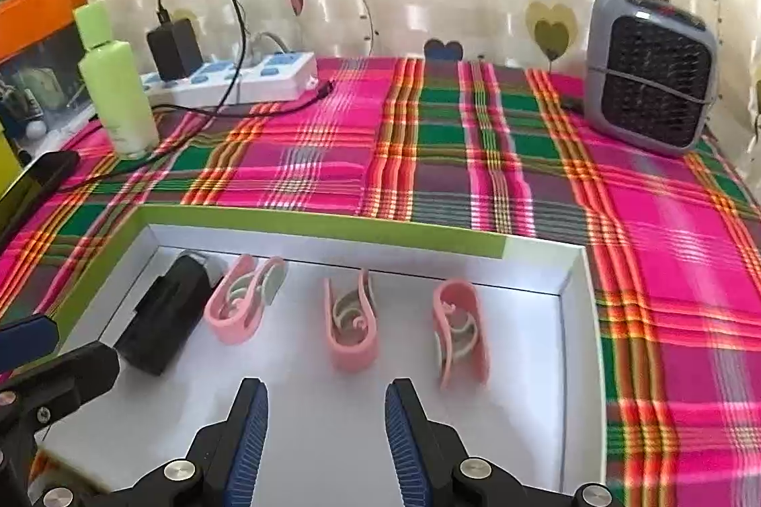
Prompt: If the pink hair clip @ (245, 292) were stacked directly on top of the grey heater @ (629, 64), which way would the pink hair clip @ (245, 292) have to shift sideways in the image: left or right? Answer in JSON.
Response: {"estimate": "right"}

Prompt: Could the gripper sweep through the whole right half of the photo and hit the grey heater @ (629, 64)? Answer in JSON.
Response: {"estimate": "yes"}

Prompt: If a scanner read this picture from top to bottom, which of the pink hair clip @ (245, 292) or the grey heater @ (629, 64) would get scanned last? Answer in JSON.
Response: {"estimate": "the pink hair clip"}

